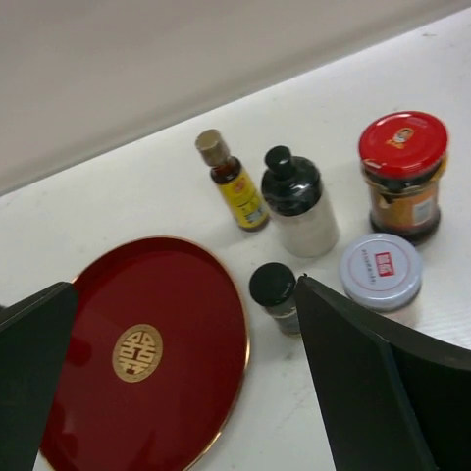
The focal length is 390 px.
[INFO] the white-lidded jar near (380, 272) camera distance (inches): 12.0
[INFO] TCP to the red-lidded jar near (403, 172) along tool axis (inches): 5.8
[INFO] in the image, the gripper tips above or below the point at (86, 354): above
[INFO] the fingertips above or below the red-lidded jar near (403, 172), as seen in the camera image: below
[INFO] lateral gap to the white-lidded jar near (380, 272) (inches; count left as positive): -5.9
